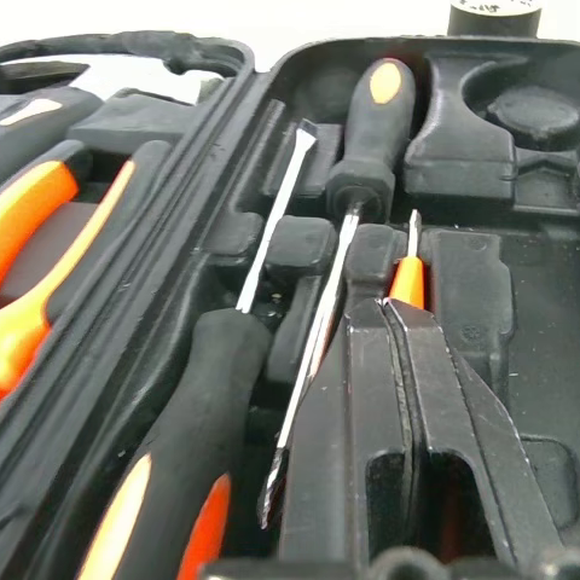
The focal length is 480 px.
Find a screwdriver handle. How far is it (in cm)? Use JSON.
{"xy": [361, 178], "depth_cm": 14.4}
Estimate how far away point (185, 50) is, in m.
0.21
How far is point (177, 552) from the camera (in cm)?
8.1
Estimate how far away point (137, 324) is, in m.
0.11
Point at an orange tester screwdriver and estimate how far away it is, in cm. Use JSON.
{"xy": [407, 289], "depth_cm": 11.5}
